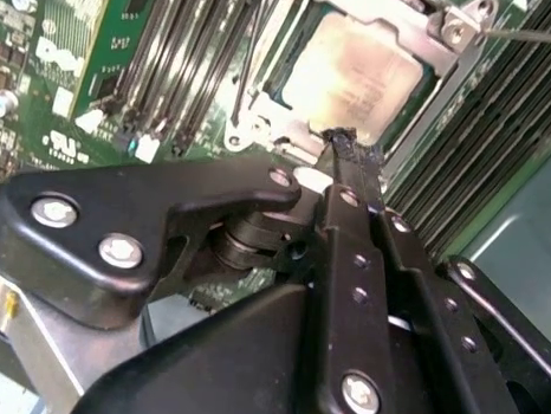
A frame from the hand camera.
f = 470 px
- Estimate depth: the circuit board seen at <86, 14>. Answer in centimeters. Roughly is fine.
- It's about 18 cm away.
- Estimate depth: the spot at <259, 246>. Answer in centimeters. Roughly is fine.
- It's about 11 cm away.
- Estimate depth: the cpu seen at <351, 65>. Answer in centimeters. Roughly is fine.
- It's about 17 cm away.
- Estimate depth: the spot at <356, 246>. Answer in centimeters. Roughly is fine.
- It's about 10 cm away.
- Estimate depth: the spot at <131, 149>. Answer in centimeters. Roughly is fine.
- It's about 19 cm away.
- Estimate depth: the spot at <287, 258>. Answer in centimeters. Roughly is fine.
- It's about 11 cm away.
